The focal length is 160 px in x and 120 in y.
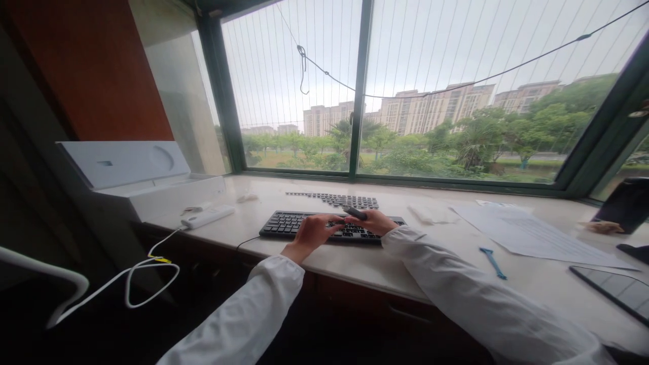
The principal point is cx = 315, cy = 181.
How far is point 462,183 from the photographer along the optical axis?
2.856 ft

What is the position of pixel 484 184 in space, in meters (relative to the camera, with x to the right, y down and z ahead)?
(0.895, 0.018, 0.831)

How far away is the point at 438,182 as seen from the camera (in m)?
0.891

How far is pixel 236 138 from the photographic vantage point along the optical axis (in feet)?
3.927

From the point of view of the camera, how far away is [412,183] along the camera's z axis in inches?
35.87

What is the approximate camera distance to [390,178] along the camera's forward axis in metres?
0.938

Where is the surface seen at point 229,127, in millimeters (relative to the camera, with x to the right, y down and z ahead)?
(-646, -531, 1169)

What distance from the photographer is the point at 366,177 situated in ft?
3.154

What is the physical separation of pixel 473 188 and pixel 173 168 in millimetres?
1557

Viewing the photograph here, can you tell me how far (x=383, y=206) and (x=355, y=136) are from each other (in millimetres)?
545

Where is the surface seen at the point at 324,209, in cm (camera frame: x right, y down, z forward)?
(3.2, 14.4, 61.0)

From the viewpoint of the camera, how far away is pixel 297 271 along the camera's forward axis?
0.288m

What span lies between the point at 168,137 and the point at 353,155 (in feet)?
3.227

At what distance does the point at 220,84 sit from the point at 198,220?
3.769ft

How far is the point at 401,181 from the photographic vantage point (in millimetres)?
926

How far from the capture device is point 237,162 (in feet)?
4.200
